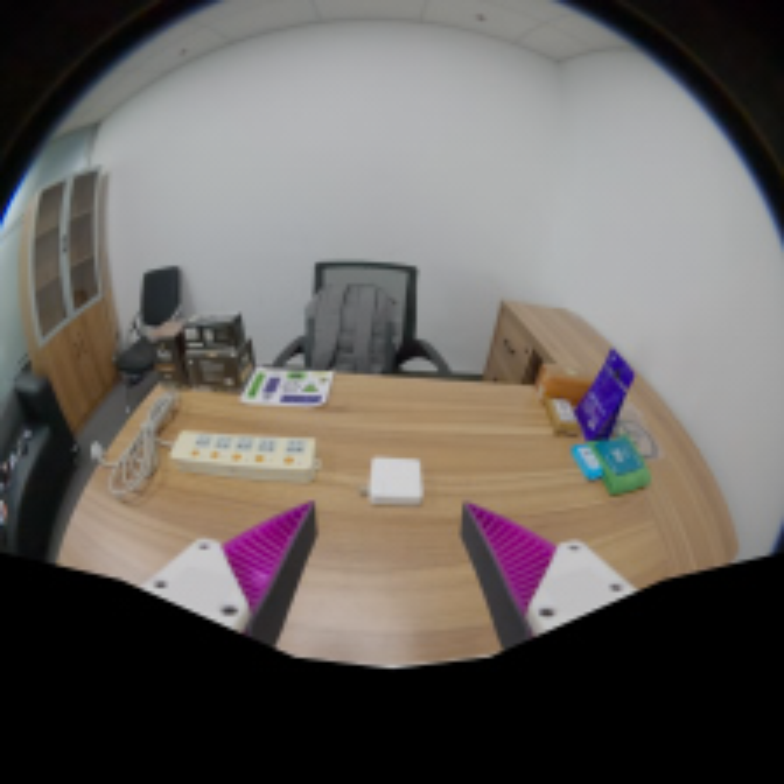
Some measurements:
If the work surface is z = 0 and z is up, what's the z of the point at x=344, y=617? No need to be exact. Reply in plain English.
Its height is 0 mm.
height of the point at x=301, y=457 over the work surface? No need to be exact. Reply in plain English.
Its height is 33 mm.
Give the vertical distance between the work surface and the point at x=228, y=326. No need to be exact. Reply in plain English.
It's 156 mm up.
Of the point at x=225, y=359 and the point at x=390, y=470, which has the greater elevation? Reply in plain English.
It's the point at x=225, y=359.
